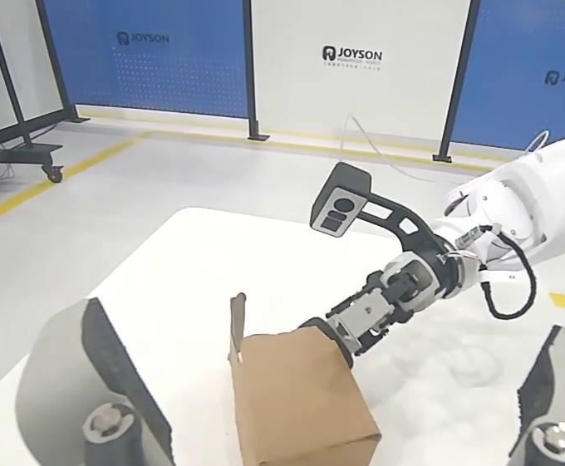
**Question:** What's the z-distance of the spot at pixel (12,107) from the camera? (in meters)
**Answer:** Its depth is about 2.971 meters.

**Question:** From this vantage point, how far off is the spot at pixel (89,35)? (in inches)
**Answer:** Roughly 128.0 inches from the viewpoint.

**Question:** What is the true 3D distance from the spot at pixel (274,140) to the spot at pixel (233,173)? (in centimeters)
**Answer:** Looks like 72.6 centimeters.

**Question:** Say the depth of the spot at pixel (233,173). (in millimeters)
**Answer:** 2641 millimeters or so.

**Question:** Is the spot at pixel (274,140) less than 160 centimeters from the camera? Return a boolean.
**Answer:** False

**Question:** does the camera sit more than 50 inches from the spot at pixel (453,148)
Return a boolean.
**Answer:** True

